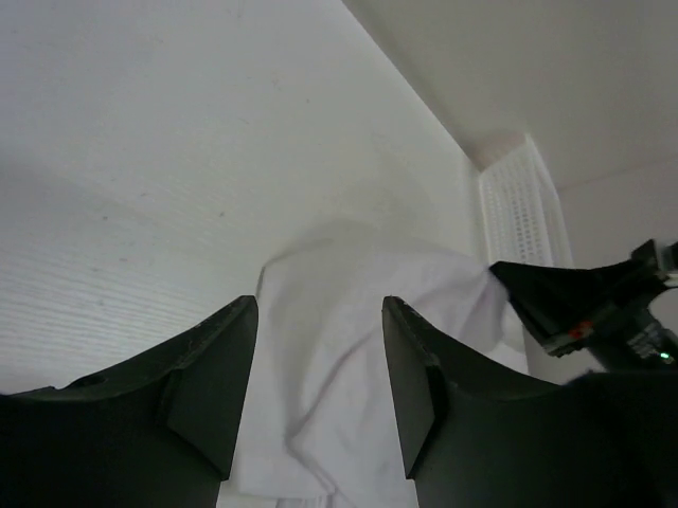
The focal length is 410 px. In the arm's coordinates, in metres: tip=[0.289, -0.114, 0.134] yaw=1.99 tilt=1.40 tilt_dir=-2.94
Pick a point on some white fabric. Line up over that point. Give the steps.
White fabric: at (319, 447)
Where the gripper would land: (143, 350)
Offset right in the picture ≈ 0.146 m
Offset up in the picture ≈ -0.049 m
Picture right, in the arm's axes = (cos(yaw), sin(yaw)) = (cos(1.99), sin(1.99)) = (-0.407, 0.913)
Picture up, in the arm's axes = (-sin(yaw), cos(yaw)) = (-0.913, -0.407)
Move = offset right × picture right + offset up × picture up = 0.146 × (-0.407, 0.913) + (-0.049) × (-0.913, -0.407) = (-0.015, 0.153) m
New position = tip + move = (0.289, -0.114) + (-0.015, 0.153) = (0.274, 0.039) m
Length of the move = √((-0.015)² + 0.153²) = 0.154 m
Lined up before moving (within 0.02 m)? 0.154 ≥ 0.02, so no
